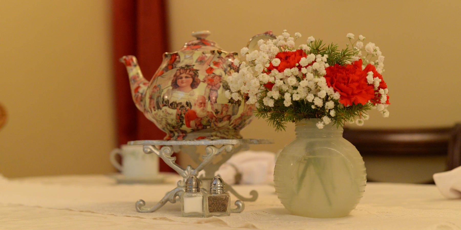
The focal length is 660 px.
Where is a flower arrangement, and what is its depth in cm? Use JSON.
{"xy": [311, 81], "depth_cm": 85.3}
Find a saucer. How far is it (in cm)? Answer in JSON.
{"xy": [138, 179], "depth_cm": 140.8}
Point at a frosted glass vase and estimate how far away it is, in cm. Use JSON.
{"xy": [320, 173], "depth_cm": 86.8}
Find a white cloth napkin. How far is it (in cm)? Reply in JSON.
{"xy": [249, 168], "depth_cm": 138.5}
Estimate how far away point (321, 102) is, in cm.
84.9
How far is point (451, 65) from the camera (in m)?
1.55
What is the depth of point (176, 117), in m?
0.97
